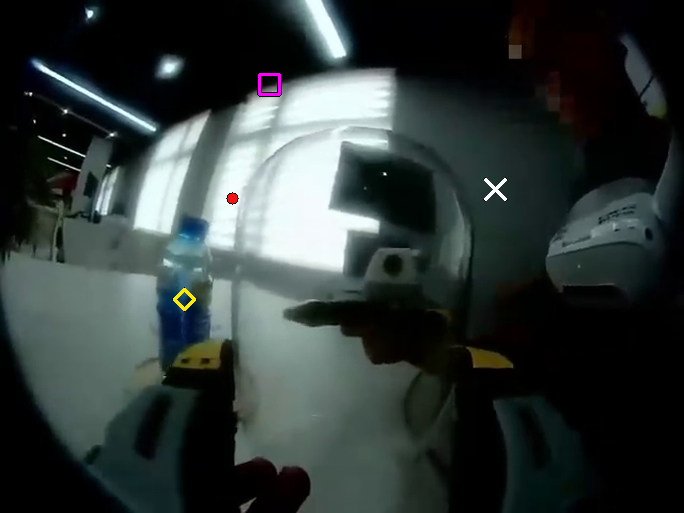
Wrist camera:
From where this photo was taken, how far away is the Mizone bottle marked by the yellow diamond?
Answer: ~19 centimeters
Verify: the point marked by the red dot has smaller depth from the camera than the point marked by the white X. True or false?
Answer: False
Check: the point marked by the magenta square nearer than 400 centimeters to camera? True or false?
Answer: True
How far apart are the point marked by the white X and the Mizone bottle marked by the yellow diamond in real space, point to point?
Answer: ~157 centimeters
